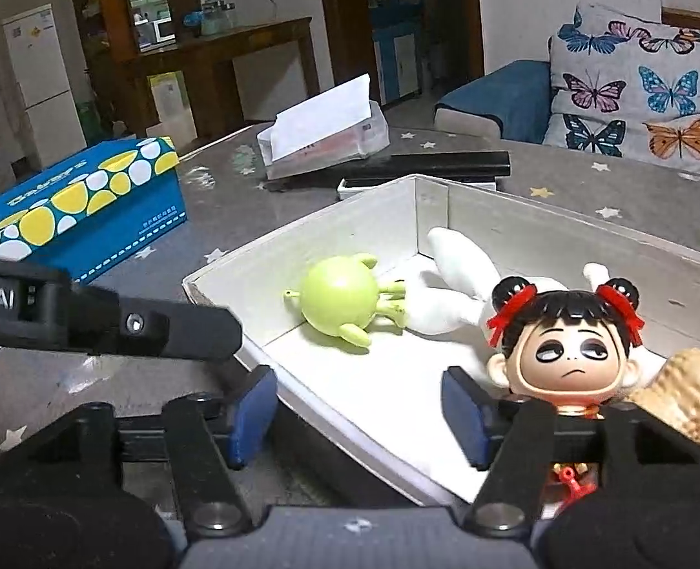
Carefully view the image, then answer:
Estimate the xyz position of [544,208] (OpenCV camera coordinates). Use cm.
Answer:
(12.2, -4.7, 28.1)

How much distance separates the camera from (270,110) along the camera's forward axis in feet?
9.474

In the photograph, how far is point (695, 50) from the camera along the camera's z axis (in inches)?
44.34

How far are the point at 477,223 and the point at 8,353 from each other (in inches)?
16.04

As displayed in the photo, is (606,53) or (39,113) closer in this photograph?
(606,53)

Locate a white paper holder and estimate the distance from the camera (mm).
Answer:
(322,135), 481 mm

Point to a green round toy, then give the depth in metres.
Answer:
[342,292], 0.285 metres

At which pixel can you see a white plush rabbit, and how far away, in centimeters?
(455, 265), 29.3 centimeters

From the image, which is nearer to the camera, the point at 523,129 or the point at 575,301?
the point at 575,301

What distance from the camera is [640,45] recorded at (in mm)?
1238

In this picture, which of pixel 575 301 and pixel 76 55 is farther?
pixel 76 55

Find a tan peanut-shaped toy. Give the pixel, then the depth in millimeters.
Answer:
[688, 390], 169 millimeters

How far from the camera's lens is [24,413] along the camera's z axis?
0.286 meters

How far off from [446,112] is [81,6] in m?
4.270

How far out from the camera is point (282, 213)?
490 mm

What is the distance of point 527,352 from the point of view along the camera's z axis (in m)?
0.189

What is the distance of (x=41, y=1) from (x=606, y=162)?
502.8 cm

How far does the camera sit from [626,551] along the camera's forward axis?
0.145 ft

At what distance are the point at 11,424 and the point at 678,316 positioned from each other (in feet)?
1.462

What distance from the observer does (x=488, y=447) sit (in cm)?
9.6

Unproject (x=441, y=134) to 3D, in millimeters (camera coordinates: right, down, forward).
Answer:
(128, -209, 640)
